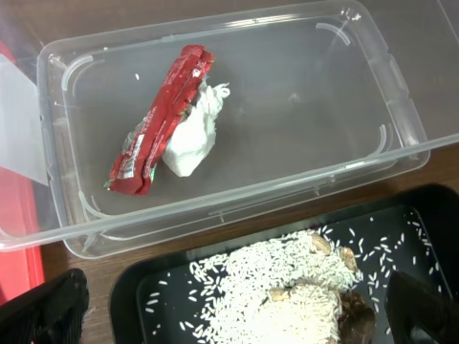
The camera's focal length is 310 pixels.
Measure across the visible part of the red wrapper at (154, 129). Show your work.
True span ≈ 12.9 cm
Opposite edges: (123, 192), (197, 45)
Span in pixels = √((197 - 123)² + (192 - 45)²) = 165 px
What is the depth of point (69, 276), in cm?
8.5
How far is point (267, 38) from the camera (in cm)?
29.8
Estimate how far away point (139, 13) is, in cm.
28.8
